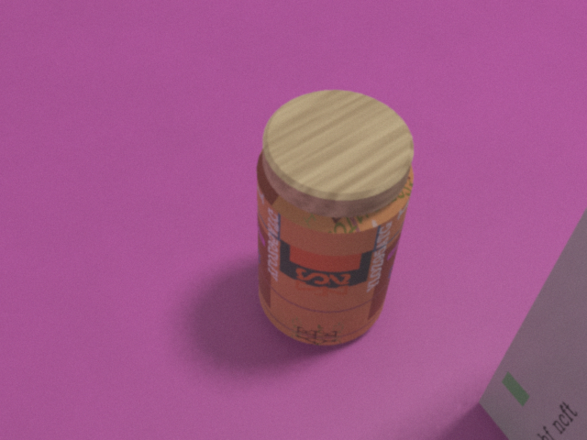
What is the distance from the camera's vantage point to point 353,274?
0.325 metres

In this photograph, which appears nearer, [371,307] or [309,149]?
[309,149]

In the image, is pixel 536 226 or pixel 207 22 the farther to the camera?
pixel 207 22

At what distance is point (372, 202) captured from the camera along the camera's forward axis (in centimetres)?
29.1

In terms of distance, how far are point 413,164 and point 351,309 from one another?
144mm

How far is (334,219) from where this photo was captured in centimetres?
29.8

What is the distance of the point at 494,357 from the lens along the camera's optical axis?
0.380m

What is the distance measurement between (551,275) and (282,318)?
0.144 m

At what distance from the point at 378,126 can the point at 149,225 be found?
6.83 inches

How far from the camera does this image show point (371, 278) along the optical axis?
13.21 inches

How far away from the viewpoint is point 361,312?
357 millimetres

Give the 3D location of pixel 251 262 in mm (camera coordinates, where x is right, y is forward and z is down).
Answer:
(-24, 412, 24)

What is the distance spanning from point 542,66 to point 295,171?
0.306 metres

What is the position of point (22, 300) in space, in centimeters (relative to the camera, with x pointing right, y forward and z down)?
(-14.6, 39.3, 4.3)

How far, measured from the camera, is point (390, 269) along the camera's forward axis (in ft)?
1.151

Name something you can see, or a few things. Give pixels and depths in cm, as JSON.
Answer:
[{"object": "jar", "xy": [330, 213], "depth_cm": 29.2}]

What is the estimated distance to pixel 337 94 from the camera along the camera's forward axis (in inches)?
12.59
